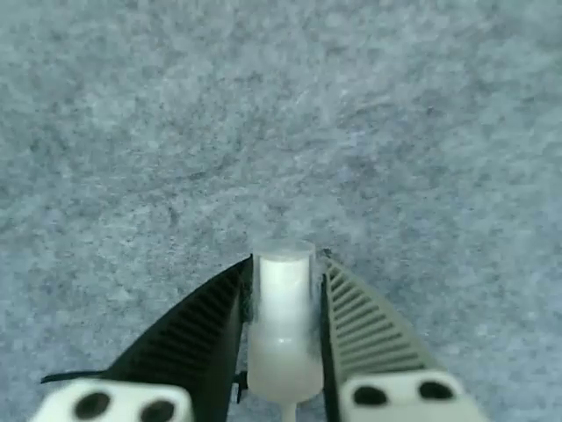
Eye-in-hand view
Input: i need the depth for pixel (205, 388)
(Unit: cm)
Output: 8.5
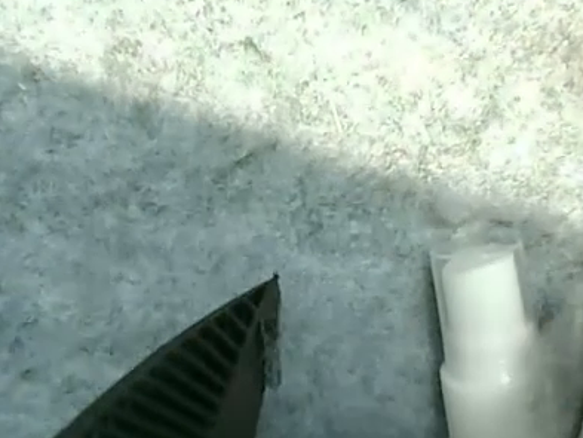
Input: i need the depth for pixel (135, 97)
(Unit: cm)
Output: 12.5
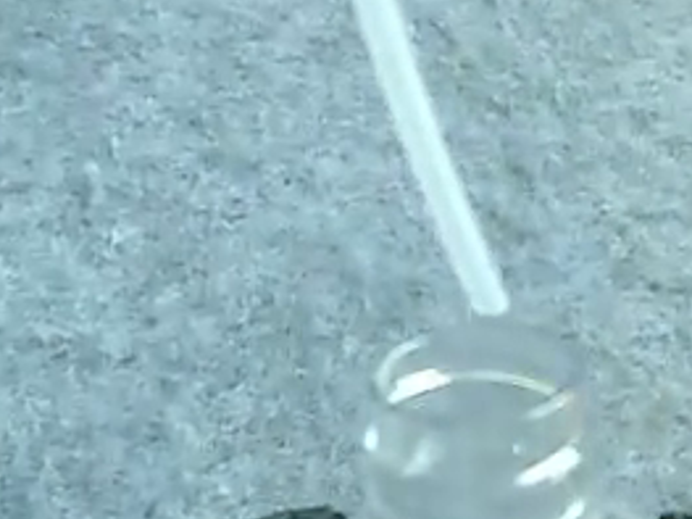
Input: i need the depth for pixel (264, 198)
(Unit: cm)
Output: 26.7
